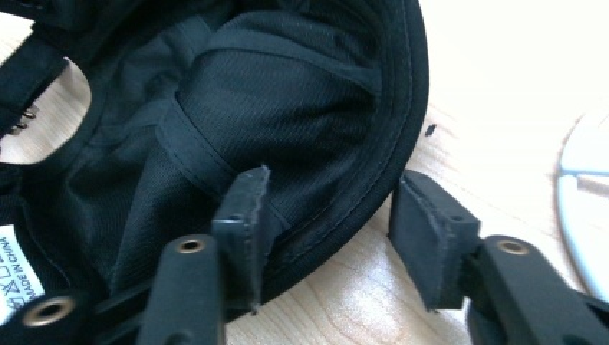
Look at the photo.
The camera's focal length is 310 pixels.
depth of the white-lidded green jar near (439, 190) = white-lidded green jar not visible
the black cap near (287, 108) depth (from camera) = 9.9 centimeters
